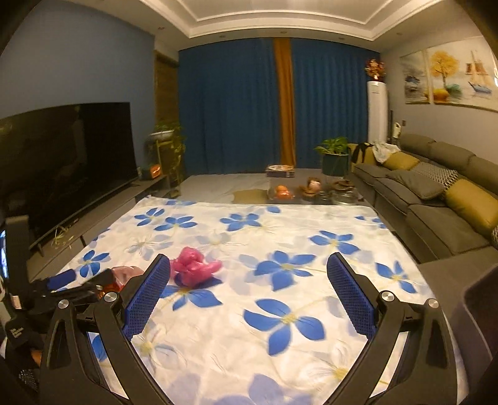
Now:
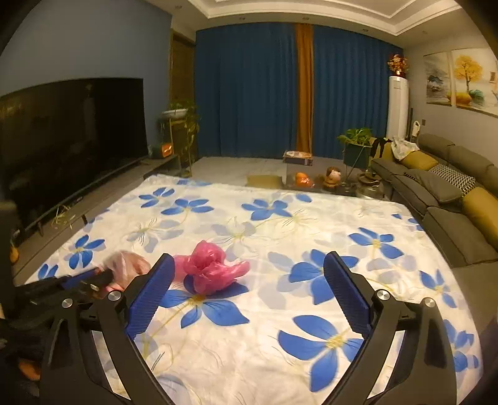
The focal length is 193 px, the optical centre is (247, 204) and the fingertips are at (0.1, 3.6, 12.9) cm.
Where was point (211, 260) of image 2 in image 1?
[192, 259]
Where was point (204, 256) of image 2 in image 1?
[187, 256]
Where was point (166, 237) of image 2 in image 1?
[160, 248]
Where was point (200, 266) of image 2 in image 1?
[185, 264]
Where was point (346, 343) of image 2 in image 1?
[299, 320]
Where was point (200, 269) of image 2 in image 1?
[185, 266]
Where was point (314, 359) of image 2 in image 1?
[271, 331]
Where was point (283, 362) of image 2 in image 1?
[247, 332]
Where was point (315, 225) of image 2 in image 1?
[280, 231]
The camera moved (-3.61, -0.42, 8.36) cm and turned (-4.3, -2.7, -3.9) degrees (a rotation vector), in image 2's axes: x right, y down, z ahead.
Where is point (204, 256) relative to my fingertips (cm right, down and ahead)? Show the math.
Same point in image 1: (187, 256)
Lens distortion: too large to triangulate
Estimated depth ≈ 20.7 cm
Right of the camera ≈ -4.9 cm
Down from the camera ≈ 5.8 cm
Offset = (right, down, depth) − fingertips = (-4.9, 5.8, 20.7) − (0.1, 3.6, 12.9) = (-5.0, 2.2, 7.8) cm
Between the fingers? no
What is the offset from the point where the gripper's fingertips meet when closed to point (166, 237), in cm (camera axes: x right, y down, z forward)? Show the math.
Same point in image 1: (160, 248)
Lens distortion: too large to triangulate
Estimated depth ≈ 31.4 cm
Right of the camera ≈ -14.2 cm
Down from the camera ≈ 5.9 cm
Offset = (right, down, depth) − fingertips = (-14.2, 5.9, 31.4) − (0.1, 3.6, 12.9) = (-14.3, 2.3, 18.5) cm
Between the fingers? no
